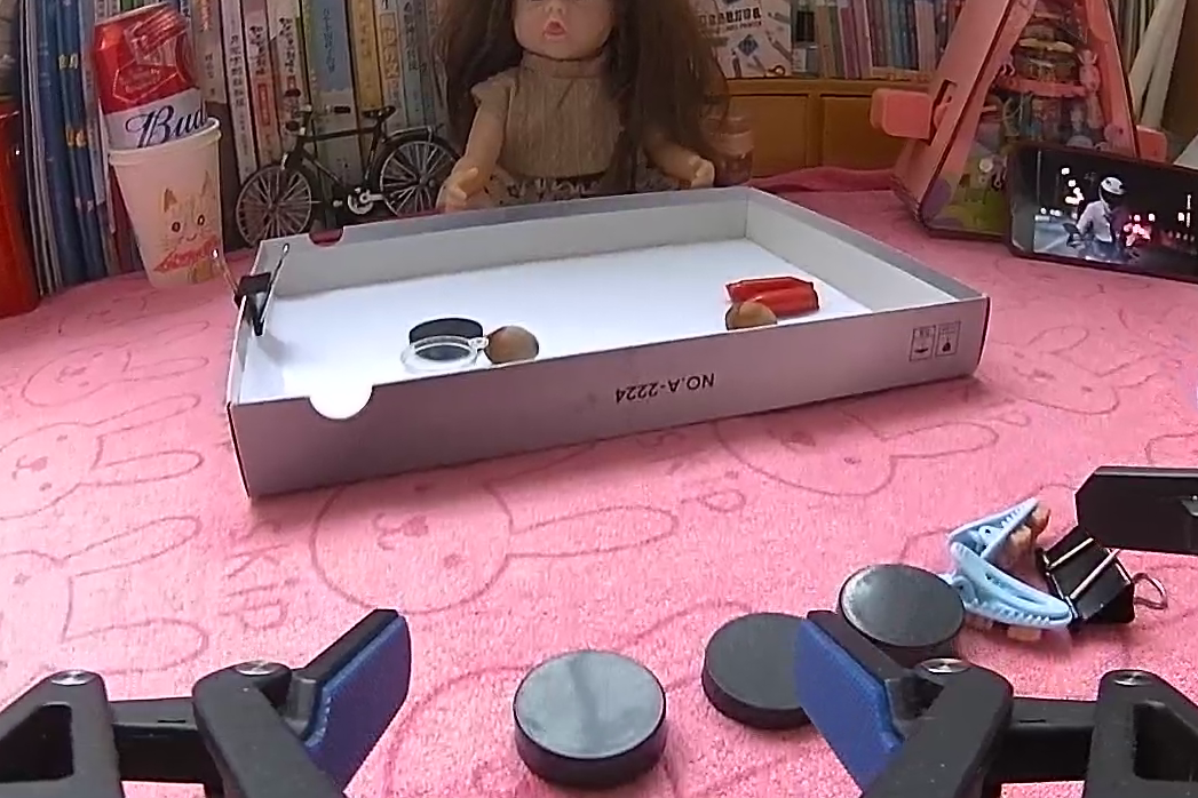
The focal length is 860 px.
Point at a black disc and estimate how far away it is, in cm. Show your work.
Pixel: (587, 711)
Endpoints: (514, 719), (665, 719)
Size in pixels = 665 - 514 = 151 px
Real size ≈ 3.2 cm
Depth = focal length * real size / size in pixels = 860 * 3.2 / 151 = 18.2 cm
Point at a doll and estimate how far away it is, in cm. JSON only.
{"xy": [580, 66], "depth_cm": 53.1}
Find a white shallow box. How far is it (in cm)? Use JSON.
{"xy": [618, 284], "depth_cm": 46.0}
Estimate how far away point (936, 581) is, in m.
0.21
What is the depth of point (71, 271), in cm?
51.6
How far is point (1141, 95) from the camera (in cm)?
68.0
